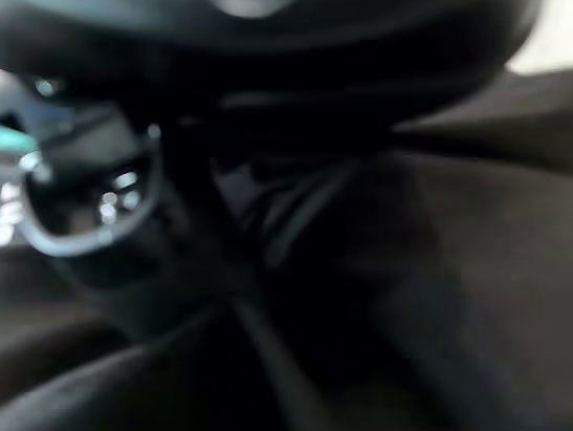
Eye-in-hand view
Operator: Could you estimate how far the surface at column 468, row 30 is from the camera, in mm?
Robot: 66 millimetres
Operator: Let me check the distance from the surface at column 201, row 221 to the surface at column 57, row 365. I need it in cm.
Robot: 5.7 centimetres
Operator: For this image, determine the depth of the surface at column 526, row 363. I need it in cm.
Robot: 7.4 centimetres
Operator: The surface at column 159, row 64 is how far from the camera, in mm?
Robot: 67 millimetres
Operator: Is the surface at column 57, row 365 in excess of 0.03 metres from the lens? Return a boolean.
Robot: true
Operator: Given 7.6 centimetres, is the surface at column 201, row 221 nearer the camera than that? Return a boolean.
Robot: true
